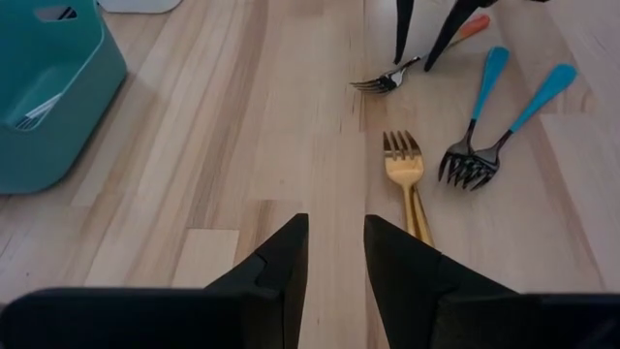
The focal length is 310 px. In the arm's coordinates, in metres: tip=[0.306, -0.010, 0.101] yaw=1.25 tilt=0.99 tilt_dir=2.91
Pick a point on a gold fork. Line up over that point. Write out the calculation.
Gold fork: pixel (401, 148)
Where the gripper would land: (352, 308)
Gap right in the picture ≈ 0.046 m
Gap up in the picture ≈ 0.106 m
Picture right, in the arm's axes = (cos(yaw), sin(yaw)) = (cos(1.25), sin(1.25)) = (0.315, 0.949)
Picture up, in the arm's axes = (-sin(yaw), cos(yaw)) = (-0.949, 0.315)
Move = gap right * picture right + gap up * picture up = 0.046 * (0.315, 0.949) + 0.106 * (-0.949, 0.315) = (-0.086, 0.077) m
Target = tip + move = (0.306, -0.010) + (-0.086, 0.077) = (0.220, 0.067) m
Distance to move = sqrt((-0.086)^2 + 0.077^2) = 0.115 m
Lined up before moving (within 0.02 m)? 0.115 >= 0.02, so no
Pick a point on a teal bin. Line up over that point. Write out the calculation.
Teal bin: pixel (63, 68)
Where the gripper would land: (352, 308)
Gap right in the picture ≈ -0.319 m
Gap up in the picture ≈ 0.273 m
Picture right, in the arm's axes = (cos(yaw), sin(yaw)) = (cos(1.25), sin(1.25)) = (0.315, 0.949)
Picture up, in the arm's axes = (-sin(yaw), cos(yaw)) = (-0.949, 0.315)
Move = gap right * picture right + gap up * picture up = -0.319 * (0.315, 0.949) + 0.273 * (-0.949, 0.315) = (-0.360, -0.217) m
Target = tip + move = (0.306, -0.010) + (-0.360, -0.217) = (-0.054, -0.227) m
Distance to move = sqrt((-0.360)^2 + (-0.217)^2) = 0.420 m
Lined up before moving (within 0.02 m)? 0.420 >= 0.02, so no
